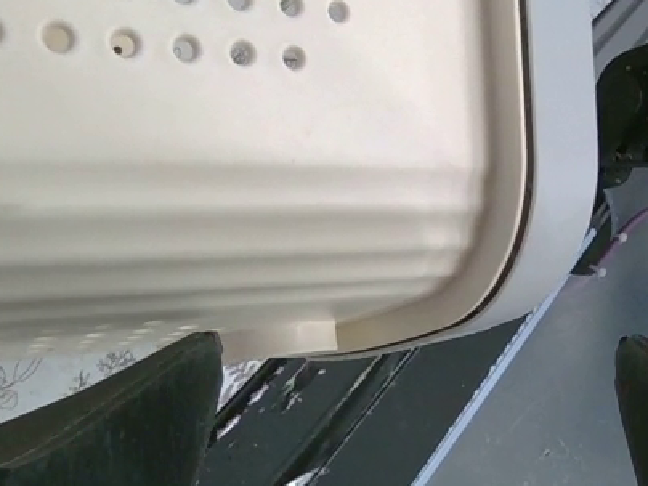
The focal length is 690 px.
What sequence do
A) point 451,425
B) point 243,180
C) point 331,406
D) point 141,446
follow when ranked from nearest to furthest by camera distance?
point 141,446, point 243,180, point 331,406, point 451,425

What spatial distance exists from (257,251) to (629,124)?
0.362 m

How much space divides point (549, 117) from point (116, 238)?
0.313ft

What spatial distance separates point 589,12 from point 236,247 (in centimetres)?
10.1

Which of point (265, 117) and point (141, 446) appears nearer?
point (141, 446)

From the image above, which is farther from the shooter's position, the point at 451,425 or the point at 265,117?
the point at 451,425

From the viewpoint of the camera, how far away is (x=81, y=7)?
0.398ft

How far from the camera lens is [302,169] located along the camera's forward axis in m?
0.139

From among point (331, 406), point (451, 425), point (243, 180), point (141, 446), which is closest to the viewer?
point (141, 446)

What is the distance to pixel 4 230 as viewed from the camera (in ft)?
0.395

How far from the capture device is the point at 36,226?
122mm

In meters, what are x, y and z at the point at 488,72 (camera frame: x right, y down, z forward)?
(0.038, -0.039, 0.155)

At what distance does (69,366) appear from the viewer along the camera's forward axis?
351 millimetres

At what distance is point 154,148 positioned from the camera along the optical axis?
4.99 inches

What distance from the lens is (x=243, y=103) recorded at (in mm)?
133

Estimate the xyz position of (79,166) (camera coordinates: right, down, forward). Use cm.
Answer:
(-4.0, -1.3, 12.2)

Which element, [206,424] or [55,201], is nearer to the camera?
[55,201]

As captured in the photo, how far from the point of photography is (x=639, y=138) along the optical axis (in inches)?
16.69

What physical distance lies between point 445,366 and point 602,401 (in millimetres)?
171

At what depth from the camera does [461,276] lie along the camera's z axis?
16.8cm

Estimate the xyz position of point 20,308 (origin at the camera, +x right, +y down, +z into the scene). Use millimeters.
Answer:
(-54, 12, 134)

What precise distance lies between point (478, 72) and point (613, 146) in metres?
0.327

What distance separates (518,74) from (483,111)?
0.011 meters
